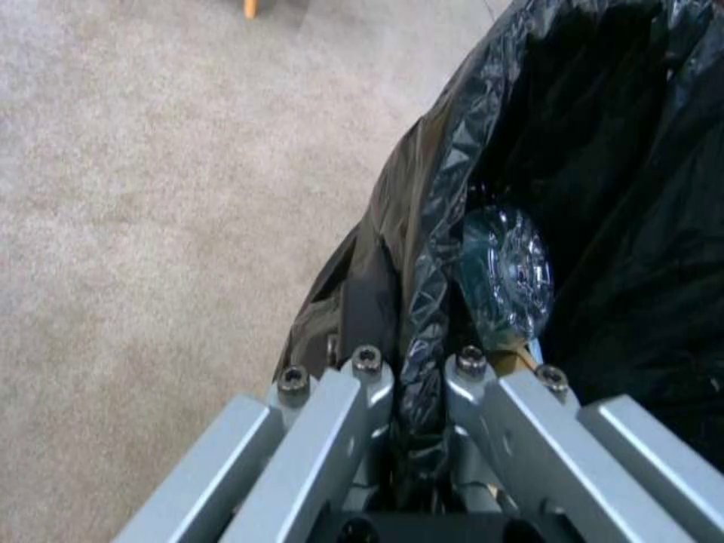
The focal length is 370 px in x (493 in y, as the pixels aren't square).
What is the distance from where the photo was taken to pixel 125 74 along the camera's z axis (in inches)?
30.58

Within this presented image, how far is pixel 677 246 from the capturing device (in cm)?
17.9

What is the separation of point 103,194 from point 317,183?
0.39 metres

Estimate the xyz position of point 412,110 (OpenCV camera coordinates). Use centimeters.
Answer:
(15.0, -34.7, 107.5)

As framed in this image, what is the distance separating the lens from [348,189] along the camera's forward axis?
81.6 centimetres

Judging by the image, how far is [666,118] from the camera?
0.514ft

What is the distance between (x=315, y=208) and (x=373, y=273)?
651 mm

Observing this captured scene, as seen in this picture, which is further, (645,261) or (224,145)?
(224,145)

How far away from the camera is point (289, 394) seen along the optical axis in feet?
0.30

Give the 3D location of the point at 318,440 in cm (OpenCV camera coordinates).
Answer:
(-0.8, 2.5, 7.1)

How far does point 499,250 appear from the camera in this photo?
188 mm

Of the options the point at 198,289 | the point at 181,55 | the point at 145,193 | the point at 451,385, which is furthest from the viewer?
the point at 181,55

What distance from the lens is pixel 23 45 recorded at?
726 mm

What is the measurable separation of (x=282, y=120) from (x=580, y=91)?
2.594ft

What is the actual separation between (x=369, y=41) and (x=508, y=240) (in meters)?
1.16

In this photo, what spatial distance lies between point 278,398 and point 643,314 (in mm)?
202

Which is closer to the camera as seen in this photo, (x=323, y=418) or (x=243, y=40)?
(x=323, y=418)

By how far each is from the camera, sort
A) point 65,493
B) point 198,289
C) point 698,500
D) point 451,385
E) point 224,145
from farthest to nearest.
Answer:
point 224,145, point 198,289, point 65,493, point 451,385, point 698,500

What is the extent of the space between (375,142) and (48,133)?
2.159ft

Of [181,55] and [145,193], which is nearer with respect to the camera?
[145,193]

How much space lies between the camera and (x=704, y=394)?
0.19m

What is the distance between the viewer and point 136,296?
21.70 inches

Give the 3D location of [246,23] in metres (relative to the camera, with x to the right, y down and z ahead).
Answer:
(-0.321, -0.516, 1.029)
